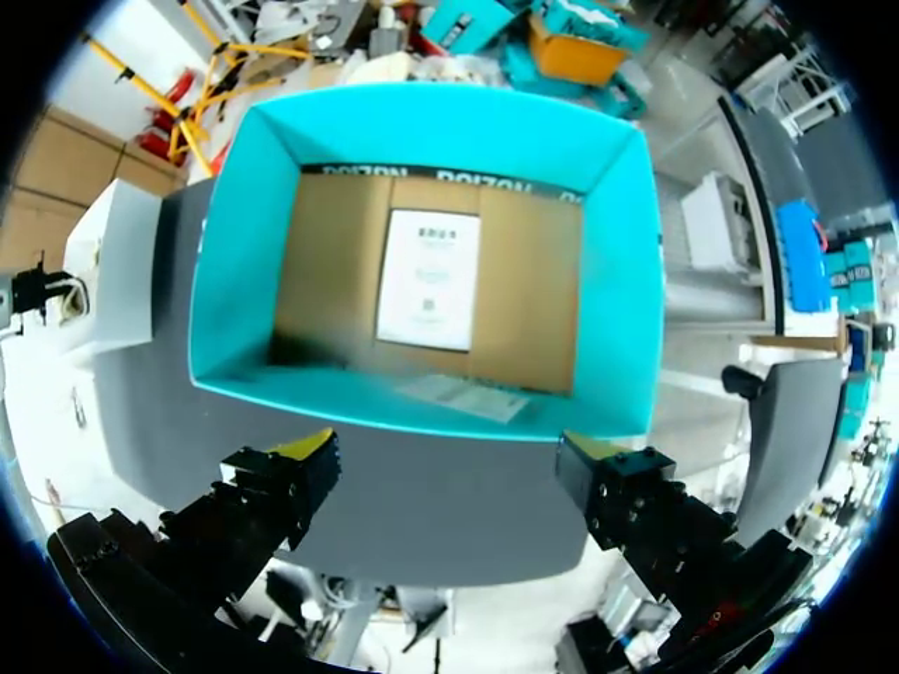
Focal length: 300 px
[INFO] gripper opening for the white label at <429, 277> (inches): 4
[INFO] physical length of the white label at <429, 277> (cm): 16
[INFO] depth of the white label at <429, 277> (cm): 34
